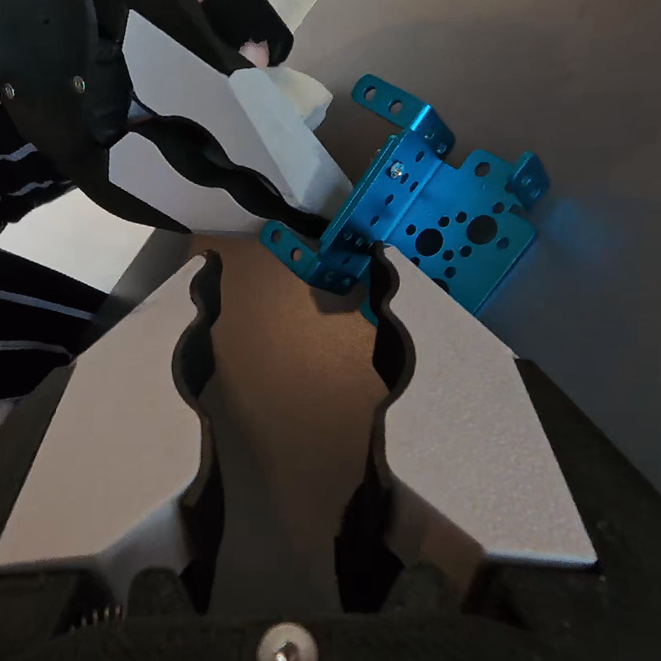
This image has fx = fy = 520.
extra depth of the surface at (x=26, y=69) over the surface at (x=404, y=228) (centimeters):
2.4
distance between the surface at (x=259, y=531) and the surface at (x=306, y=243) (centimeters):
9.7
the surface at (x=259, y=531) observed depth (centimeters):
17.7
